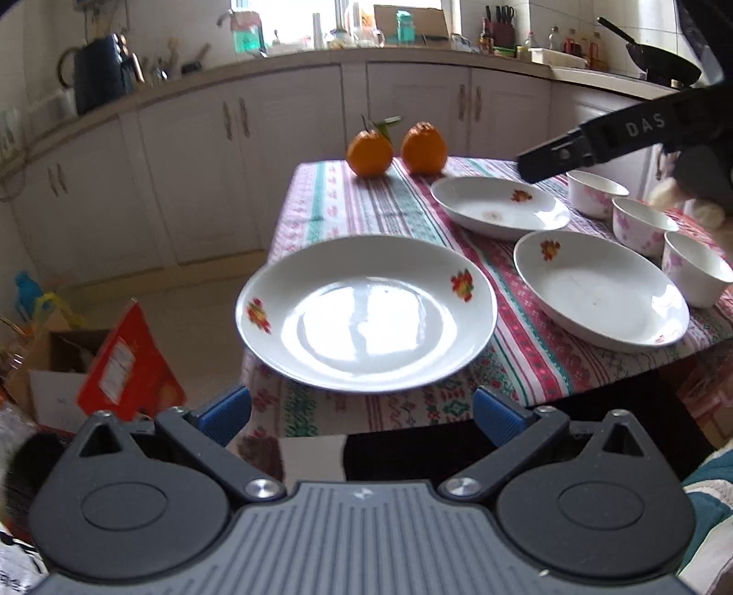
The spot at pixel (552, 239) appears at a camera distance of 31 cm.
The spot at pixel (595, 69) and the spot at pixel (634, 248) differ in depth, and the closer of them is the spot at pixel (634, 248).
Along the camera's viewing axis, the spot at pixel (171, 224) is 118 cm out.
Comparing how far the spot at pixel (218, 515) and the spot at pixel (443, 149) are from the camera, the farther is the spot at pixel (443, 149).
By my estimate, the spot at pixel (520, 150) is 119 cm from the camera.
The spot at pixel (595, 69) and the spot at pixel (218, 515) are 195 cm apart.
